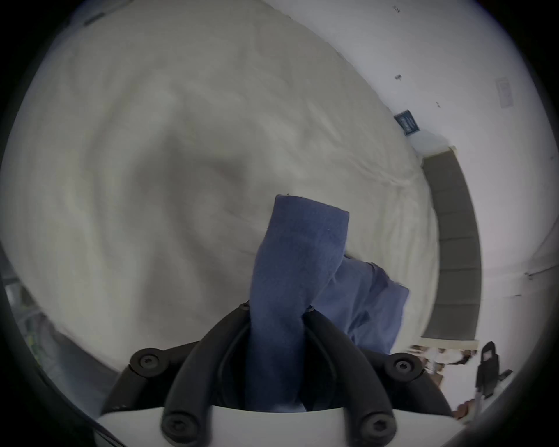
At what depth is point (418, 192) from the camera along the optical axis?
0.535 m

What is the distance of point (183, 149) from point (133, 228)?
0.250 feet

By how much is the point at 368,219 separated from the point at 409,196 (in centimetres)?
33.8

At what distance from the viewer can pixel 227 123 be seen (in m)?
0.139

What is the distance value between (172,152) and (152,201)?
45 millimetres

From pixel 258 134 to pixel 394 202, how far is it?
1.173 feet

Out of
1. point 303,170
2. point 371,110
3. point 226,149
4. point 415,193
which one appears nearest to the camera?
point 226,149

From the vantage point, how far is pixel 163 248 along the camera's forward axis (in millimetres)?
105

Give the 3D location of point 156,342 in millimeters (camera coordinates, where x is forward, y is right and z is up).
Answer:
(87, -100, -96)

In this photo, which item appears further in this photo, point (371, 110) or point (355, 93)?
point (371, 110)

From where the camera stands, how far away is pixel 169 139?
0.357ft

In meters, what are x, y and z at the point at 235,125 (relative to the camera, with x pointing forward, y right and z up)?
(0.144, -0.044, 0.100)

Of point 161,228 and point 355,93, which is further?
point 355,93

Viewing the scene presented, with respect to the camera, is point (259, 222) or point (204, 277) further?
point (259, 222)

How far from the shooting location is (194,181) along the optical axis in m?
0.121

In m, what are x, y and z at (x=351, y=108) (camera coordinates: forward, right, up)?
(0.300, 0.166, 0.270)

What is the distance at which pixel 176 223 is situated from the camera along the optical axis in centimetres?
11.2

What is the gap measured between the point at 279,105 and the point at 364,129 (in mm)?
251

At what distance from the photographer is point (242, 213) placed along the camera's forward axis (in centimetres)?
14.2

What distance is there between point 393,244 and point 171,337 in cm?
41.2

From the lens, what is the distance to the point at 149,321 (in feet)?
0.290

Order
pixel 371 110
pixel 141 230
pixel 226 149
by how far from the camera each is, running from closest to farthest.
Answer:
pixel 141 230 < pixel 226 149 < pixel 371 110

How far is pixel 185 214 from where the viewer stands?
0.116 m
